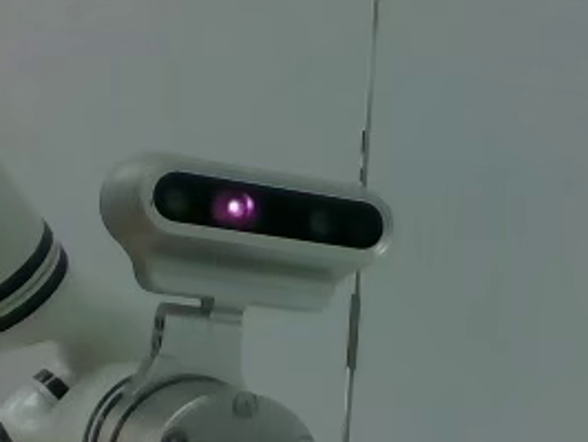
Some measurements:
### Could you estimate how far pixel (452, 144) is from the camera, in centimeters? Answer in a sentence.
It's 67.6 cm away.

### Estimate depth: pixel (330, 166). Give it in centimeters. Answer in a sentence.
Its depth is about 67.1 cm.

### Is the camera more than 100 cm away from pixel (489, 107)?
no

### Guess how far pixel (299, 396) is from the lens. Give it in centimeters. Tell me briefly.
Around 67.7 cm.

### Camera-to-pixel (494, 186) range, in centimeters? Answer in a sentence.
I'd say 67.9 cm.

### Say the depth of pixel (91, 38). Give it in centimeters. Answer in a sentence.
The depth is 66.1 cm.

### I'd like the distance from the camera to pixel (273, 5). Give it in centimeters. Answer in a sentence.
I'd estimate 66.5 cm.

